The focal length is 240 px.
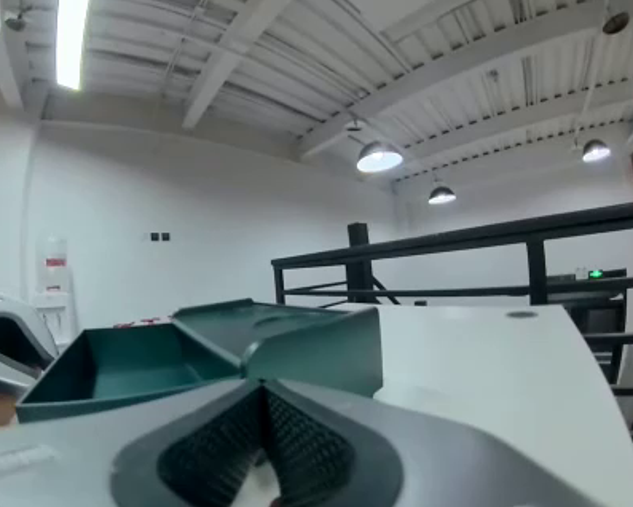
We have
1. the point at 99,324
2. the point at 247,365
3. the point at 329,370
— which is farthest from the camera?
the point at 99,324

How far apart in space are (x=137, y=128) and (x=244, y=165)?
121.7 centimetres

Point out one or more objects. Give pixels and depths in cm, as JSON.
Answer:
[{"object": "box", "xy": [177, 351], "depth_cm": 35.9}]

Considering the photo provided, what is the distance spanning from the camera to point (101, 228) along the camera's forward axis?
1.53 meters

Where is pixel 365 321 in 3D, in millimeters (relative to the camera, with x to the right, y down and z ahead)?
(58, 77, 271)

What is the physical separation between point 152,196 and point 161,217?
223 millimetres

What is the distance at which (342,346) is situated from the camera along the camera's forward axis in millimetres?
234

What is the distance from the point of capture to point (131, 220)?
1.72 metres

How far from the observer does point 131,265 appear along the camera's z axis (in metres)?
1.67

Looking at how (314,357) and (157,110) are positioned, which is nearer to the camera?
(314,357)

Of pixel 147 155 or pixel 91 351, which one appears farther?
pixel 147 155

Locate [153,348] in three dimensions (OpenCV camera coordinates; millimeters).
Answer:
(-276, 165, 337)

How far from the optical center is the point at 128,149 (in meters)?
1.76

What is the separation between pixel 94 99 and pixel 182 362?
2.76 meters

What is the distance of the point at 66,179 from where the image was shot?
1342 millimetres

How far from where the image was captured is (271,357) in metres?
0.17

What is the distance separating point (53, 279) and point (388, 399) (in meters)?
2.13

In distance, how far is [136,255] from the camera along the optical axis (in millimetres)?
1712
